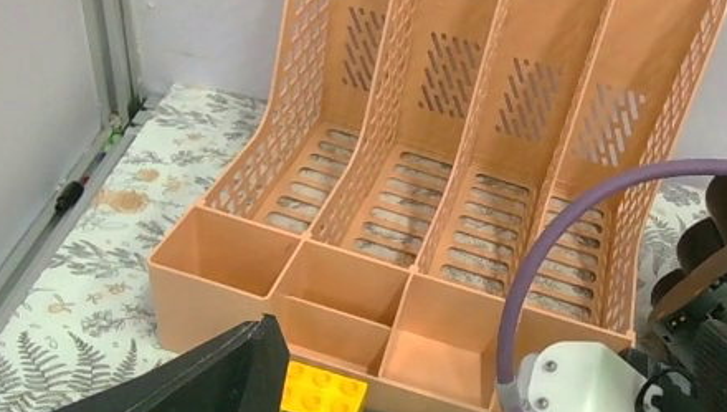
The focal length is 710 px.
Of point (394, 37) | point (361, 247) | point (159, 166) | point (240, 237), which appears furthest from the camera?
point (159, 166)

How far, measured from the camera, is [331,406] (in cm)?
39.2

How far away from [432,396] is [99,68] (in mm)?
482

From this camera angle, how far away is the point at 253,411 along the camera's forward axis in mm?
134

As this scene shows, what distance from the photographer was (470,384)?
510 mm

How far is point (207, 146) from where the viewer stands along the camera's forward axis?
726mm

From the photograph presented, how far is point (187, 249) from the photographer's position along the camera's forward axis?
21.19 inches

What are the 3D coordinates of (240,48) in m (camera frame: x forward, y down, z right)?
(0.758, -0.158, -0.119)

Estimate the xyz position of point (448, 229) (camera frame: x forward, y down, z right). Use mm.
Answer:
(664, 22, 81)

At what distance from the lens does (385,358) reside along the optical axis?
0.491 m

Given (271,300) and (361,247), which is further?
(361,247)

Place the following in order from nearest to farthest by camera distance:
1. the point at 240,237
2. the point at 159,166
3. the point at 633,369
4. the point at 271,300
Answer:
the point at 633,369 → the point at 271,300 → the point at 240,237 → the point at 159,166

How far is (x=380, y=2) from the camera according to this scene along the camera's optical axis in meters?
0.665

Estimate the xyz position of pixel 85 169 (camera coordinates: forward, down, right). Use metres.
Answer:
(0.742, -0.034, -0.261)

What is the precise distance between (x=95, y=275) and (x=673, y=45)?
510 mm

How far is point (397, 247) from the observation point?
2.095ft

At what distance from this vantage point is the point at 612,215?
0.672 meters

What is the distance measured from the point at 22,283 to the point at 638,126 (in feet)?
1.746

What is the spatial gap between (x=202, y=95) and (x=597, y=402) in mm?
583

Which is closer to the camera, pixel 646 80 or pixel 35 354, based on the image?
pixel 35 354

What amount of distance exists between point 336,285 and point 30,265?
0.832 ft

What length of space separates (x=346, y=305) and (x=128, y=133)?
0.338 meters

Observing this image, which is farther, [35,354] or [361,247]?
[361,247]
